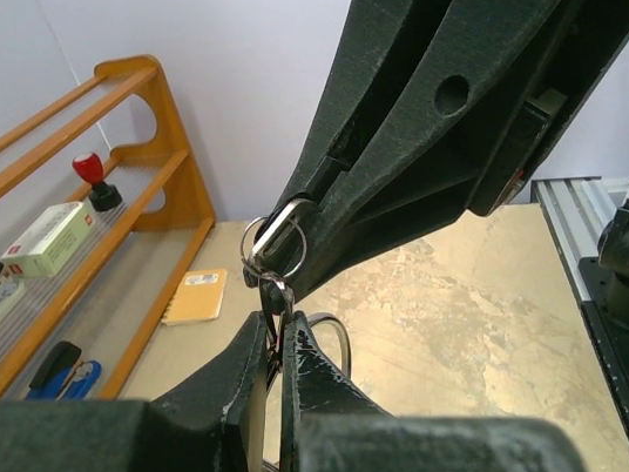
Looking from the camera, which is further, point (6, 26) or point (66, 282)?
point (6, 26)

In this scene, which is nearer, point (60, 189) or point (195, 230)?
point (60, 189)

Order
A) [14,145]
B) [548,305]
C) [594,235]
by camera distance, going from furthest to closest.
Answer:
[594,235], [548,305], [14,145]

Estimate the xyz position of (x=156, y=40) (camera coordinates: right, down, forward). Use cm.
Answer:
(-24.8, -30.6, 71.2)

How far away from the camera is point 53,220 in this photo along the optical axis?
1.823 ft

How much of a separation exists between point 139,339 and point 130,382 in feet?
0.190

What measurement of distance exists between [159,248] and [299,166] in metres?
0.730

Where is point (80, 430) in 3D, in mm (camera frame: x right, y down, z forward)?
(-17, 14, 32)

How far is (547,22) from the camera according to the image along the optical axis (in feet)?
0.340

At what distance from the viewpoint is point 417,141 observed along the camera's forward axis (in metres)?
0.111

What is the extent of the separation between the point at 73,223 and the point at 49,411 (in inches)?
23.53

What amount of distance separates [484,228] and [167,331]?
48.7cm

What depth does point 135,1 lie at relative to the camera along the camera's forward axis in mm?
681

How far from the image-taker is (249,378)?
3.52 inches

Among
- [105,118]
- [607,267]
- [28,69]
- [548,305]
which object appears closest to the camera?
[607,267]

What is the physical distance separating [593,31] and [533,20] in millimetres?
37

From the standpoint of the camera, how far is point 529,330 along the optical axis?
528 mm

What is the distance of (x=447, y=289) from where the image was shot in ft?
1.981

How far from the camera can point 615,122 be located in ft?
2.204

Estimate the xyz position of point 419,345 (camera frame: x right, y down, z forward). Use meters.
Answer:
(0.124, 0.130, 0.539)

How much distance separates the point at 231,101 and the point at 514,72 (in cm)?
68.9

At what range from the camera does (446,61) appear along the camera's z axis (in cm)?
10.5

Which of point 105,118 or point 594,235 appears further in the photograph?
point 105,118
